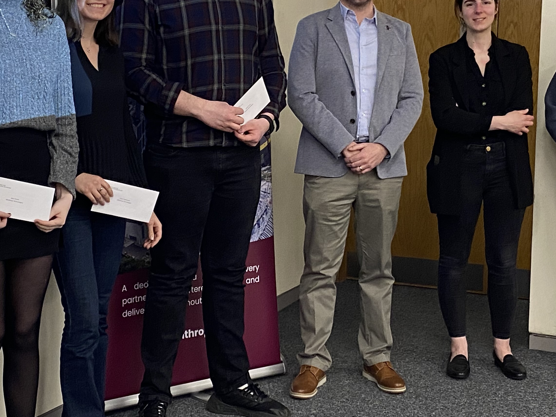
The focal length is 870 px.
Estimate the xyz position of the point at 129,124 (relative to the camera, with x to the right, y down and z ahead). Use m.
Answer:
(-0.45, -0.26, 2.63)

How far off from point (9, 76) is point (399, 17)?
3.15 meters

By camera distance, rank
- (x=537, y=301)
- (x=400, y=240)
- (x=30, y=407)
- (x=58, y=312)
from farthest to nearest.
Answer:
(x=400, y=240), (x=537, y=301), (x=58, y=312), (x=30, y=407)

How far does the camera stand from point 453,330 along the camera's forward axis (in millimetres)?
3568

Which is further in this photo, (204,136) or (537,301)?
(537,301)

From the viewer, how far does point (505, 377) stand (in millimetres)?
3530

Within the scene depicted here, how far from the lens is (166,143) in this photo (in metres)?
2.83

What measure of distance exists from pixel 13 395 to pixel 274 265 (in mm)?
1564

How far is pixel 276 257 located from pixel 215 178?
5.54 ft

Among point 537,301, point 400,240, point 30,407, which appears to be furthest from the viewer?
point 400,240

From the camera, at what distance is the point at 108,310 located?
2.79 m

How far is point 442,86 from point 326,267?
845 mm

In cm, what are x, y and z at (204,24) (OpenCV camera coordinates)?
(-24, -60, 279)

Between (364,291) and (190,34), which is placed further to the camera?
(364,291)

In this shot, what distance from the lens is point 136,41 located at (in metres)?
2.75

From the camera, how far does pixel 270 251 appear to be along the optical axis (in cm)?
350

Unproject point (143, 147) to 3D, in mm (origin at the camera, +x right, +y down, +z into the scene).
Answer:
(-461, -209, 2948)

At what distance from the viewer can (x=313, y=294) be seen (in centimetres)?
336

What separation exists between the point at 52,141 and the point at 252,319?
1382 mm

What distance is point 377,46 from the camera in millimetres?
3276

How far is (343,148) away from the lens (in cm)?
318

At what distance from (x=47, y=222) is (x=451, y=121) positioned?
1.71 m

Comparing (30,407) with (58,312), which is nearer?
(30,407)
